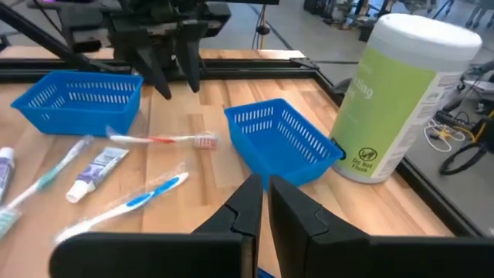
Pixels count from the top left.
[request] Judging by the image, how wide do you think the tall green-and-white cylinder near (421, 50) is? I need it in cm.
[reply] 10.2 cm.
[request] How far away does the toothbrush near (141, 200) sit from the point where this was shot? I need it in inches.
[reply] 12.0 in.
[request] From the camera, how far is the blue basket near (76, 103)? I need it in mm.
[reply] 445 mm.
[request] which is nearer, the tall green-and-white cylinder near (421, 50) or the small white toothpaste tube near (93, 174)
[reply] The tall green-and-white cylinder.
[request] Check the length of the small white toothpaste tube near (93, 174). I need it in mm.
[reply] 96 mm.
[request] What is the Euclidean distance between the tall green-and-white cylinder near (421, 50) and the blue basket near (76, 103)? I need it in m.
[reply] 0.519 m.
